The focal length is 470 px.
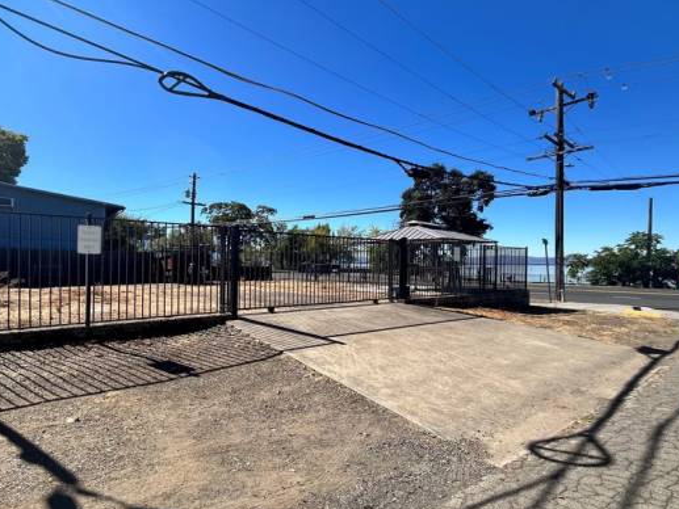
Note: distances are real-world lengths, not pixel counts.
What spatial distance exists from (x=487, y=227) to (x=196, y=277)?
40.8 metres

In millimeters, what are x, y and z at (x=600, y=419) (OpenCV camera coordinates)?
(2896, 1874, 5732)

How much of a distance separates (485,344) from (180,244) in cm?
612

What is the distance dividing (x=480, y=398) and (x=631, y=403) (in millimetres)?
1928

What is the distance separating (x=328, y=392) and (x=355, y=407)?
45 cm

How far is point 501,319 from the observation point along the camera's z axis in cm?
1307

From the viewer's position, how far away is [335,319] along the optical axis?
9.73 m

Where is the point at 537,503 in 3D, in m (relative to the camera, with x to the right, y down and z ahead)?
(1.37, 1.76, 3.49)

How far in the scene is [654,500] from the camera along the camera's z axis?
11.9 ft

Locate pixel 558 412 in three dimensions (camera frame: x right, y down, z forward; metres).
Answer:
(2.53, 1.87, 5.90)

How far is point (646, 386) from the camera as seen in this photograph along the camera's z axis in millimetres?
7445

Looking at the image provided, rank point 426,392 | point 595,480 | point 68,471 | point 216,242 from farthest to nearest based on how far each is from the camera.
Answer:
point 216,242 → point 426,392 → point 595,480 → point 68,471

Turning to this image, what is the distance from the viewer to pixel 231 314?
8.36m

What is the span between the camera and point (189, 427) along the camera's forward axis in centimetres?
426

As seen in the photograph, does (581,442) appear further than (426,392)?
No

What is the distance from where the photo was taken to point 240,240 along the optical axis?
346 inches

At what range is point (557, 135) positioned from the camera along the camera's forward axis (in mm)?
23924

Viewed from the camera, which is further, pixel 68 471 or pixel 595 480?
pixel 595 480

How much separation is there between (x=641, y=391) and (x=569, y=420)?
7.15 feet

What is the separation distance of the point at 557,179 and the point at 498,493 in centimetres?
2209

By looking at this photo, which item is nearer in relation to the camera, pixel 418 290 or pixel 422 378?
pixel 422 378

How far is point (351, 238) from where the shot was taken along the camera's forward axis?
12.3 meters

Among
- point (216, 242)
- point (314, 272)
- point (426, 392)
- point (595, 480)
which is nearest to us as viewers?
point (595, 480)
